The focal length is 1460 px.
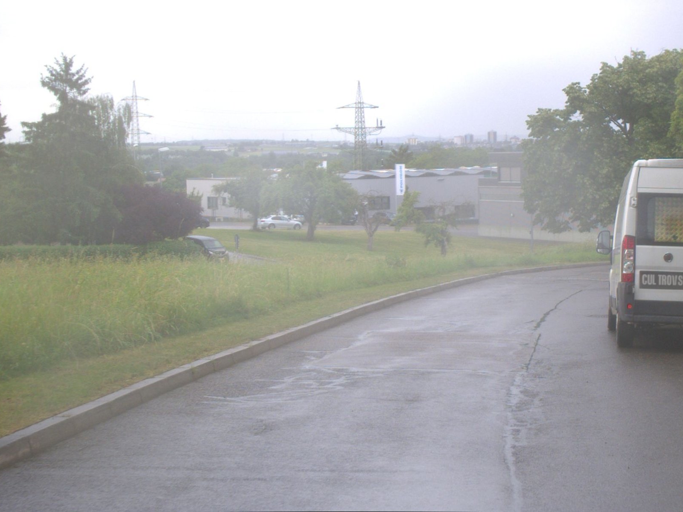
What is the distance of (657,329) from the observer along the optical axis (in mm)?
19225

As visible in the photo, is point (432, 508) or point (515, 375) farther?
point (515, 375)

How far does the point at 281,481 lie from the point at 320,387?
19.4 ft

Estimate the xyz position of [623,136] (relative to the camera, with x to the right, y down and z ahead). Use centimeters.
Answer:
(1259, -530, 6521)

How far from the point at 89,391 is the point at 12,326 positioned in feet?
8.90

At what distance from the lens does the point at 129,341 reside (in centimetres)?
1662

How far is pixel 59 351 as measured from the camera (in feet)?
47.1

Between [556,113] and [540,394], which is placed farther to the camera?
[556,113]

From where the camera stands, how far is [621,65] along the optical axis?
63025 mm

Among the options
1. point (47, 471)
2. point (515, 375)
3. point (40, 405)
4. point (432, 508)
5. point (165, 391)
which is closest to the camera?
point (432, 508)

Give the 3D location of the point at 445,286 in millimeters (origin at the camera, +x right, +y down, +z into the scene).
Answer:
(2460, 716, 34484)

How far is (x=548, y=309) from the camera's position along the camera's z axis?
91.6ft

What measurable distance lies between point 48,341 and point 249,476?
18.6 ft

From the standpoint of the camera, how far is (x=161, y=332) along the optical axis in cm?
1755

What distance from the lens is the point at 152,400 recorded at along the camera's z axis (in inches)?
500

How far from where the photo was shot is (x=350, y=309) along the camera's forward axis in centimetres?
2529

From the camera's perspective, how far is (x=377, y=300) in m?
28.0

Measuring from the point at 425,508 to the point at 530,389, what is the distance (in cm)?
640

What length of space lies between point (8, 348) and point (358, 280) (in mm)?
18770

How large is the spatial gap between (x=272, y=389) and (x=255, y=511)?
6207 mm

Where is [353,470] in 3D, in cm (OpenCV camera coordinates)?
(8, 138, 945)

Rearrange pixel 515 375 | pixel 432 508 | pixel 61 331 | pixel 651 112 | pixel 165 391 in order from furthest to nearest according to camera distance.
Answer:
pixel 651 112
pixel 515 375
pixel 61 331
pixel 165 391
pixel 432 508

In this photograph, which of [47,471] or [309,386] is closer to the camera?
[47,471]
